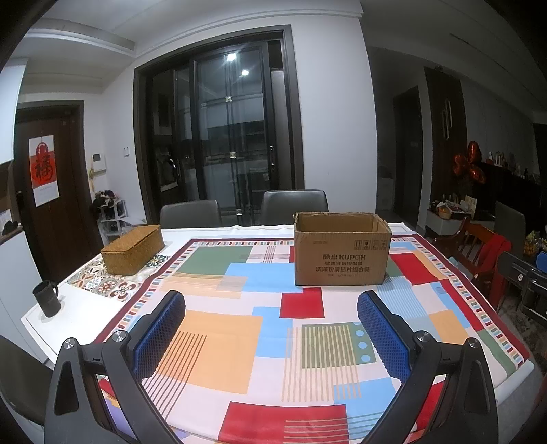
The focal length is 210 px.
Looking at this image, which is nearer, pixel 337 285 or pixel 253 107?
pixel 337 285

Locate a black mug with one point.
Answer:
(46, 297)

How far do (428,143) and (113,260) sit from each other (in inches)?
126.20

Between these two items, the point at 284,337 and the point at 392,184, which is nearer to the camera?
the point at 284,337

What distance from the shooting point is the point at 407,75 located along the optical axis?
1.970m

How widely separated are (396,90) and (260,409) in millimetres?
4043

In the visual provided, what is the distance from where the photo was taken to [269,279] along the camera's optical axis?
567mm

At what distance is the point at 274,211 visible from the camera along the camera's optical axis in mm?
1204

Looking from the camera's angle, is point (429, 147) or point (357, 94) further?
point (429, 147)

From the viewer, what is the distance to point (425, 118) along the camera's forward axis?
6.256ft

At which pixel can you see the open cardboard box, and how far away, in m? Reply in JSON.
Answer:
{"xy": [342, 254], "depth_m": 0.470}

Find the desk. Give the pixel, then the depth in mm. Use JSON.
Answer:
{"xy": [103, 307], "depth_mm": 435}

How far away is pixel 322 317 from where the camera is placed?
0.416 metres

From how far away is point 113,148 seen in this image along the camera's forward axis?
5.508 ft

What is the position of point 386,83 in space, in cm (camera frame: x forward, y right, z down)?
(255.6, 200.1, -258.3)

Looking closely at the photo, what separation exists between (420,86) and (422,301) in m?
3.006

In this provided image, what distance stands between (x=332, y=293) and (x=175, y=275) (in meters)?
0.468

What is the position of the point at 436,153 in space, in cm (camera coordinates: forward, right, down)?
(190.3, 207.1, -98.6)

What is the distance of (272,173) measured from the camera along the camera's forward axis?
5.557 ft

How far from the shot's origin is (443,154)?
6.101 feet

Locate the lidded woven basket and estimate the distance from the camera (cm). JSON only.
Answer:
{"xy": [132, 251], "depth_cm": 61.0}
